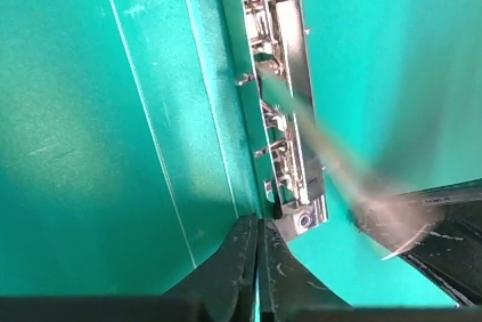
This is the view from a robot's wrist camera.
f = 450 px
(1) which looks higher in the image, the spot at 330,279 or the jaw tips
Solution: the jaw tips
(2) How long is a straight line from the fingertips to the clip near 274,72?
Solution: 52 millimeters
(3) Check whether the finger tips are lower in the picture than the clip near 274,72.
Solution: yes
